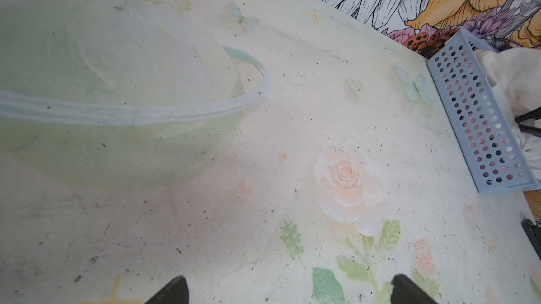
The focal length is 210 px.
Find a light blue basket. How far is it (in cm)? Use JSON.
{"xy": [496, 163], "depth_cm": 38.7}
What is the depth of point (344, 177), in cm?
26.7
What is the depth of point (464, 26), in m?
0.476
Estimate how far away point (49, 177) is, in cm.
14.4
